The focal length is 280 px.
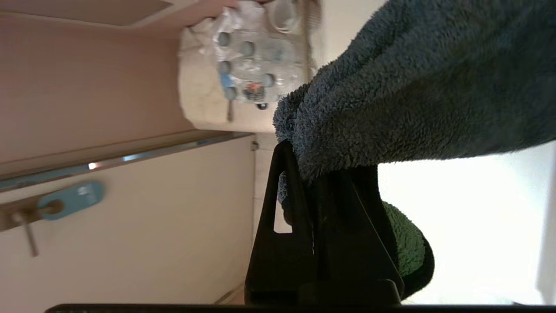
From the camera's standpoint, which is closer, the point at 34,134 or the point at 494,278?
the point at 494,278

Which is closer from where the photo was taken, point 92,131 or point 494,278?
point 494,278

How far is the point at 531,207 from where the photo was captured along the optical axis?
10.03 inches

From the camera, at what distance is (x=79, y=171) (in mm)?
795

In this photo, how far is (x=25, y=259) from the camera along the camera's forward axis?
0.712 metres

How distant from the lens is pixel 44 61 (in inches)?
28.35

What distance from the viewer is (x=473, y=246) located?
29.3cm

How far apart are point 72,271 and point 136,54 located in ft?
2.247

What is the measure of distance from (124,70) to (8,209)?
48.7cm

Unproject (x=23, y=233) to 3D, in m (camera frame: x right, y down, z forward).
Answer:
(-0.642, 0.184, 0.697)

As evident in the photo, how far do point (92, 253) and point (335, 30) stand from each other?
919 mm

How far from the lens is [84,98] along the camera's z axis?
80.7 centimetres

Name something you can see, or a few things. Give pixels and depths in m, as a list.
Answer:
- worktop (460, 217): 0.296 m

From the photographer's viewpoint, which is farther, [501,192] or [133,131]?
[133,131]

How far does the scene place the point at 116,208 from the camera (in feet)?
2.889

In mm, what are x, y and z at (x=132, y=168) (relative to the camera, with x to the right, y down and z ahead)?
(-474, 25, 904)

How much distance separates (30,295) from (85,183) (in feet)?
1.025

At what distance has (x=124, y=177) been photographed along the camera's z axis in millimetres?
888
